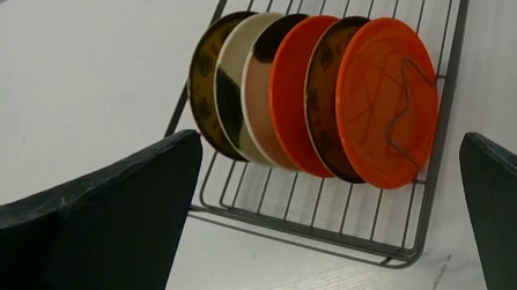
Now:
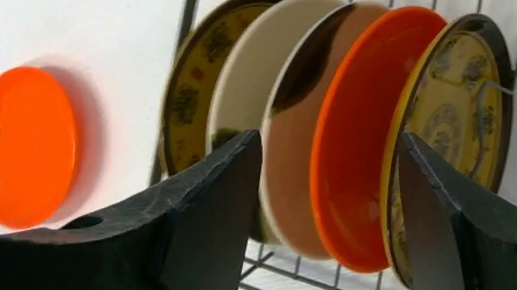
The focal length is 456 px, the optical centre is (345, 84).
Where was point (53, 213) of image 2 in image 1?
hidden
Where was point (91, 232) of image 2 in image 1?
on the gripper
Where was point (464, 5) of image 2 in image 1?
hidden
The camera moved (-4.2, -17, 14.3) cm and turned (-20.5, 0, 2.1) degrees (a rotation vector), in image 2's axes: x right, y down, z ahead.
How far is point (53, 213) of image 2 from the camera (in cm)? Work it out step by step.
Same point in image 1: hidden, so can't triangulate
Depth ≈ 41.0 cm
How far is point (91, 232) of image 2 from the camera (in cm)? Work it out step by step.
Same point in image 1: it moves with the camera, so can't triangulate
Depth ≈ 6.7 cm
